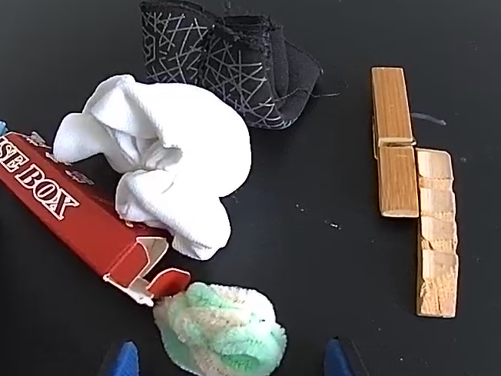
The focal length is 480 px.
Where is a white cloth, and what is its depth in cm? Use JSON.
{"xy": [179, 148], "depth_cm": 11.8}
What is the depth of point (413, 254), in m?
0.138
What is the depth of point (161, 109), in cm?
11.4
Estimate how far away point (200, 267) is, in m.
0.144
